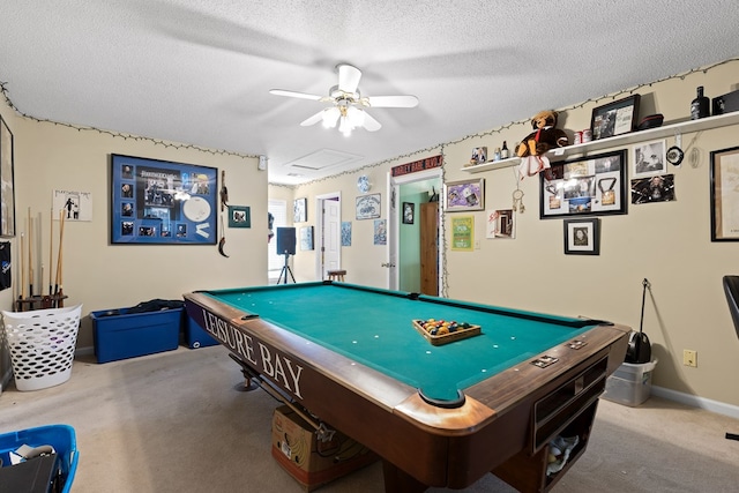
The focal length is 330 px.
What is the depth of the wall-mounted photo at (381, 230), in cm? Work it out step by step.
Endpoints: (380, 218), (380, 245)
Real size: about 36.3 cm
Apparent size = 245 - 218 = 27 px
Distance = focal length * real size / apparent size = 330 * 36.3 / 27 = 443.7 cm
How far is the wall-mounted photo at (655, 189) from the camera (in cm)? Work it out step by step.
Endpoints: (630, 191), (674, 187)
Real size: about 31.2 cm
Apparent size = sqrt((674 - 630)^2 + (191 - 187)^2) = 44 px
Distance = focal length * real size / apparent size = 330 * 31.2 / 44 = 234.0 cm
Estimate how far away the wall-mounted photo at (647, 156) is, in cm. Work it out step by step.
Endpoints: (649, 141), (649, 175)
Real size: about 24.0 cm
Apparent size = 175 - 141 = 34 px
Distance = focal length * real size / apparent size = 330 * 24.0 / 34 = 232.9 cm
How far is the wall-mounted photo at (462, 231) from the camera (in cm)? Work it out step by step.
Endpoints: (462, 216), (462, 251)
Real size: about 37.2 cm
Apparent size = 251 - 216 = 35 px
Distance = focal length * real size / apparent size = 330 * 37.2 / 35 = 350.7 cm
